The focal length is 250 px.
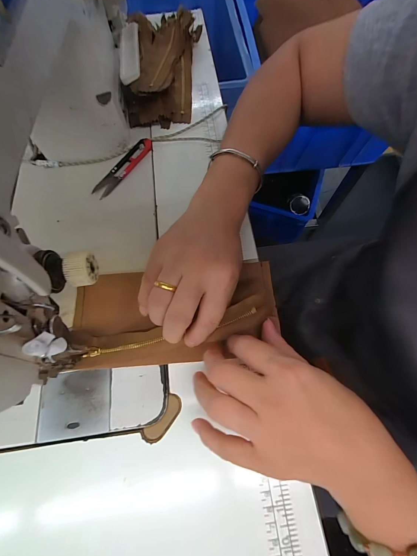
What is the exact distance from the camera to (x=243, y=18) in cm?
52.8

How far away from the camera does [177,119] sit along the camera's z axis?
36.0 cm

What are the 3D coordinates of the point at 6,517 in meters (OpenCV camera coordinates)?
(-0.311, 0.371, 0.376)

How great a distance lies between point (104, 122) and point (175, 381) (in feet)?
1.014

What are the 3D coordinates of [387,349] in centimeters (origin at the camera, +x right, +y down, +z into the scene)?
(18.1, 7.3, 24.7)

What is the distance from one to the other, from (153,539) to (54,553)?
150 millimetres

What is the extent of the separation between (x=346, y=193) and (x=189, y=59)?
65.3cm

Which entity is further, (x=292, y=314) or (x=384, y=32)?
(x=292, y=314)

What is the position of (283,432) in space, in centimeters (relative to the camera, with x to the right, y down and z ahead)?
(4.8, 9.8, 15.4)

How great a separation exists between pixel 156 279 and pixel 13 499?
49.0cm

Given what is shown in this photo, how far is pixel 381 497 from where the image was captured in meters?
0.153

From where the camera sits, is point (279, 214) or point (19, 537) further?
point (279, 214)

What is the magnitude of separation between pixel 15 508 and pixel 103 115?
595mm

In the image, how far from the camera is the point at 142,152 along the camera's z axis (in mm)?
339

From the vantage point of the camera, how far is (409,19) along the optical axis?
0.623ft

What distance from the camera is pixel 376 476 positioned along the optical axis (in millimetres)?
157

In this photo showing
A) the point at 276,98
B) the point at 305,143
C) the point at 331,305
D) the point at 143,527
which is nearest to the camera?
the point at 276,98

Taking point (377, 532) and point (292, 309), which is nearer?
point (377, 532)

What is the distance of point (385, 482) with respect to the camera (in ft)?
0.510

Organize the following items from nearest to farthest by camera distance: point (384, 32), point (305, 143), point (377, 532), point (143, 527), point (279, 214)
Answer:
point (377, 532)
point (384, 32)
point (143, 527)
point (305, 143)
point (279, 214)

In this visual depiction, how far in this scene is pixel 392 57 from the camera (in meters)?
0.203

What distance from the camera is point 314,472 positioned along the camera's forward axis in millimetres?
158

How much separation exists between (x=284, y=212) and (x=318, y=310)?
0.496 m
